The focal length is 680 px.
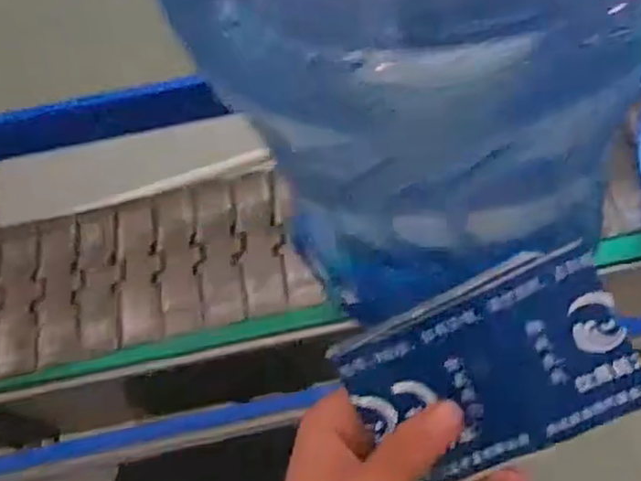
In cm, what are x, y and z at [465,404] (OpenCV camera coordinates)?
(6.3, 7.2, 29.1)

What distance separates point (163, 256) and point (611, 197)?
16.68 inches

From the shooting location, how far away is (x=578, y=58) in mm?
334

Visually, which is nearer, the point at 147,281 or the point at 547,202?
the point at 547,202

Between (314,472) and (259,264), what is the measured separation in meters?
0.364

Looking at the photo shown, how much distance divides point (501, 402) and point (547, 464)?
3.180ft

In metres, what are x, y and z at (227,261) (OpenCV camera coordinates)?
(-0.086, 0.020, 0.658)

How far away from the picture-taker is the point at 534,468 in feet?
3.724

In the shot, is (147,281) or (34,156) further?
(34,156)

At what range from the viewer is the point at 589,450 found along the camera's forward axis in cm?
112.9

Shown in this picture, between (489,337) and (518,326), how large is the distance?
13mm

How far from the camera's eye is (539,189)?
1.204 feet

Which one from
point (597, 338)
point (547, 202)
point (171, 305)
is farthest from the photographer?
point (171, 305)

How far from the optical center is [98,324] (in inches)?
26.38

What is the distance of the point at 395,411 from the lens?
0.296 m

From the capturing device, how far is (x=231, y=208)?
2.239ft

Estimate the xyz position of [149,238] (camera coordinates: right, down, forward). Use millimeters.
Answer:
(-162, -2, 685)

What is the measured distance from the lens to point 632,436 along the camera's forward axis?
111.3cm

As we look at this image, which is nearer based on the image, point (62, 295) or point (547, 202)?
point (547, 202)

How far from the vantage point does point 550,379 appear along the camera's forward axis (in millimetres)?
281

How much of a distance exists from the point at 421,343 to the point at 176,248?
0.426 m

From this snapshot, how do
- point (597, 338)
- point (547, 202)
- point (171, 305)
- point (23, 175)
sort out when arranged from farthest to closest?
point (23, 175) > point (171, 305) > point (547, 202) > point (597, 338)

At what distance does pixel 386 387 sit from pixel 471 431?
0.140ft
